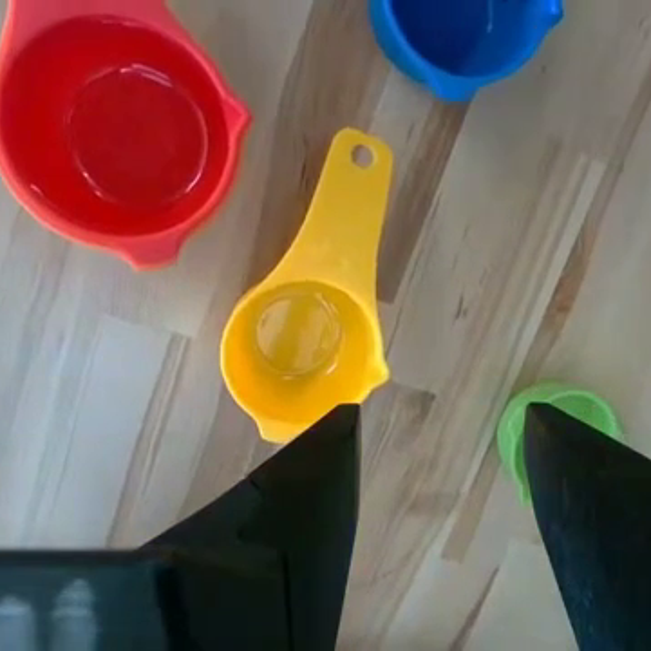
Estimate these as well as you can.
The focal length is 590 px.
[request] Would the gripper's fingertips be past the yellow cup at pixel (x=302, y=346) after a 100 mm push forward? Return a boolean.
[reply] false
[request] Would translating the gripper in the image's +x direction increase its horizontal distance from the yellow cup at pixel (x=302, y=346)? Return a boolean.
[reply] true
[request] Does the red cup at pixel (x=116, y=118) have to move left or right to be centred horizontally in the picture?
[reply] right
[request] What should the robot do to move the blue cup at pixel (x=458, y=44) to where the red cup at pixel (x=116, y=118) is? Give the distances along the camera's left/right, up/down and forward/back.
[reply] 147 mm to the left; 50 mm down; 40 mm back
